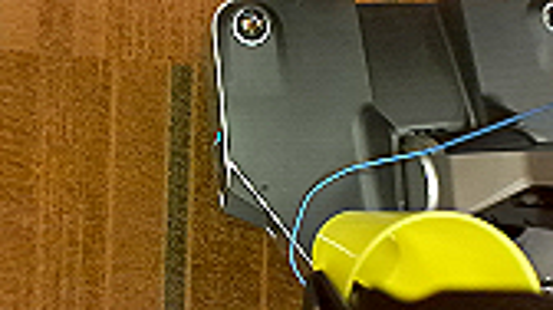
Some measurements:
What's the camera depth reading for point <485, 295>? Answer: 0.084 metres
Work out whether point <462, 74> or point <70, 123> is the more distant one. Answer: point <70, 123>
Say how far point <278, 117> is from point <485, 295>. Answer: 0.375 metres
Point <294, 245> or point <363, 219>: which one is nearer the camera? Answer: point <363, 219>
How distant is point <462, 74> from point <70, 123>? Answer: 0.780 metres
Say the depth of point <330, 248>. Answer: 0.157 metres
distance from camera to point <278, 117>? Answer: 0.442 metres
Give an estimate of the distance between point <330, 248> and point <294, 245>. Answer: 0.246 metres
